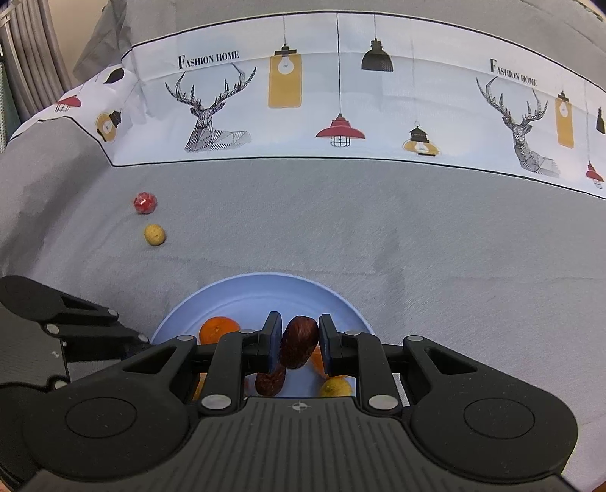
Of the dark red date at pixel (298, 343) and point (352, 215), which one is farther from the camera? -> Point (352, 215)
Distance of point (316, 296) from camera < 10cm? Answer yes or no. -> No
How far from the printed white cloth at pixel (341, 95) is the dark red date at pixel (298, 343)? Round it. -> 45cm
Which object has the greater depth, point (262, 306) or the printed white cloth at pixel (341, 95)? -> The printed white cloth at pixel (341, 95)
